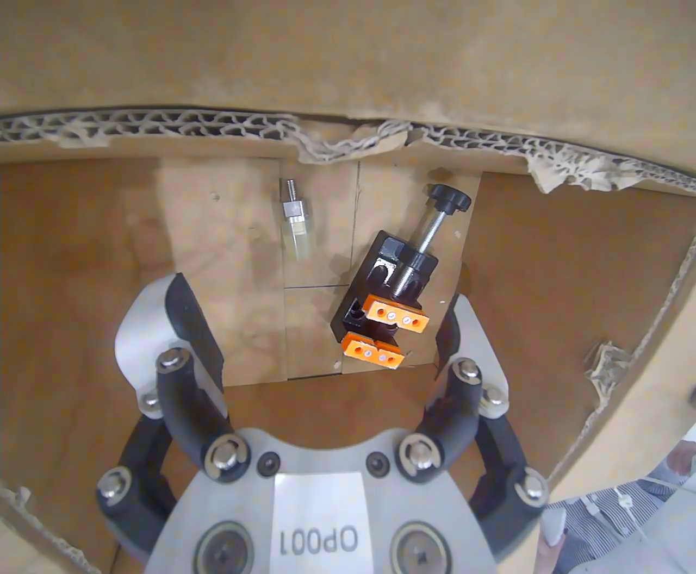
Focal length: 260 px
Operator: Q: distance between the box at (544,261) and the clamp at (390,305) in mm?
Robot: Around 112 mm.
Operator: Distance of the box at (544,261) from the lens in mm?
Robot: Around 174 mm.
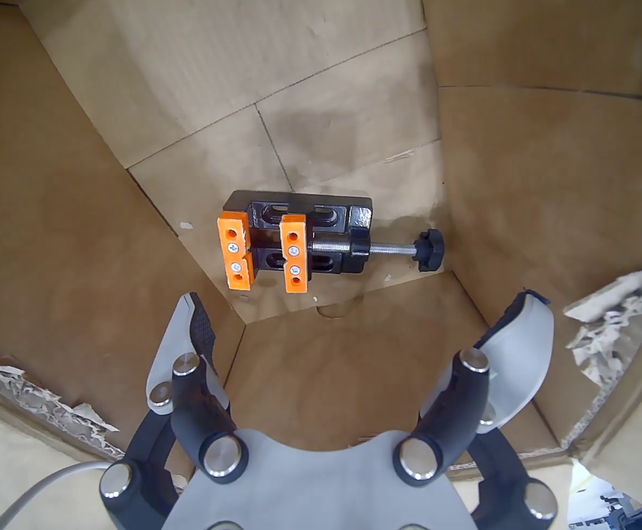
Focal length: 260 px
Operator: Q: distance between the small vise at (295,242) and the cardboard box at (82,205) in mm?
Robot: Around 133 mm.
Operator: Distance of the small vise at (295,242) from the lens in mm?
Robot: Around 173 mm.
